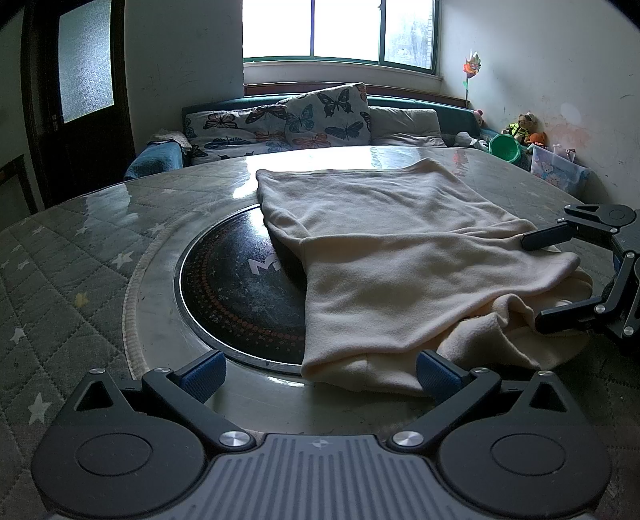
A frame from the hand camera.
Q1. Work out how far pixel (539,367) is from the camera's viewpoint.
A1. Pixel (539,367) sits about 0.14 metres away.

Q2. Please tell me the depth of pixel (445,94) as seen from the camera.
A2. It's about 2.33 metres away.

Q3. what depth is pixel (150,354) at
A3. I'd say 0.16 metres.

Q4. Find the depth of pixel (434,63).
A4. 2.26 metres.

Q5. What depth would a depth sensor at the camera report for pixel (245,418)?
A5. Pixel (245,418) sits about 0.13 metres away.

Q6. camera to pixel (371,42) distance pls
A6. I'd estimate 2.07 metres.

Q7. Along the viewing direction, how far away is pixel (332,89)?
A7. It's roughly 1.56 metres from the lens.

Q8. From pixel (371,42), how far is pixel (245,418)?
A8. I'd say 3.06 metres.

